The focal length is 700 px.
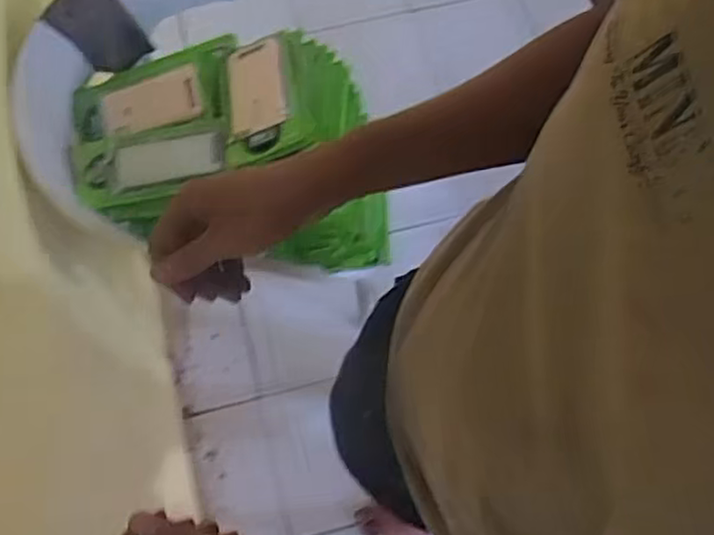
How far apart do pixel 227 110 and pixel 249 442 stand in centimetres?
74.9

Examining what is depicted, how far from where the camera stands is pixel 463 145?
0.482 meters

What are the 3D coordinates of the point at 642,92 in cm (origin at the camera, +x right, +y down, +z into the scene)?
(11.1, -6.8, 27.3)

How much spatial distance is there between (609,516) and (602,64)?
0.205 m

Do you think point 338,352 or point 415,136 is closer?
point 415,136

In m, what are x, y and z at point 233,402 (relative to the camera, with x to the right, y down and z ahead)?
(-0.259, 0.282, 1.464)

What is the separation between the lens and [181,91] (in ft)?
3.240

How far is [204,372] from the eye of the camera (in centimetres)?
148.6

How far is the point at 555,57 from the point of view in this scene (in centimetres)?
46.8

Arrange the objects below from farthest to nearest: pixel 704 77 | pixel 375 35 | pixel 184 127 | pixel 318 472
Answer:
pixel 375 35 → pixel 318 472 → pixel 184 127 → pixel 704 77

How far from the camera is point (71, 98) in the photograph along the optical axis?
102.8 cm

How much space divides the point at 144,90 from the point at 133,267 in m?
0.466

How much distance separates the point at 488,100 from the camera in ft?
1.550

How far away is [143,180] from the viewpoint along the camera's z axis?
92.5cm

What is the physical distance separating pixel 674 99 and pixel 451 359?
0.235 meters

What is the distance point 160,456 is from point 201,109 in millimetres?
683

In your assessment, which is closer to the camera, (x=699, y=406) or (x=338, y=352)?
(x=699, y=406)

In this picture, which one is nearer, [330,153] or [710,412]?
[710,412]

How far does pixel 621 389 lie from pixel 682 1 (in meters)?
0.160

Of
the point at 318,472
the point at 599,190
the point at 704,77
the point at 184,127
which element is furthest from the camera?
the point at 318,472

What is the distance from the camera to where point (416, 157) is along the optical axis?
48.2cm

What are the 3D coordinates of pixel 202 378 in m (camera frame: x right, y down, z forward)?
(-0.328, 0.236, 1.485)

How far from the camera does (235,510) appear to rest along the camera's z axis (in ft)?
4.579
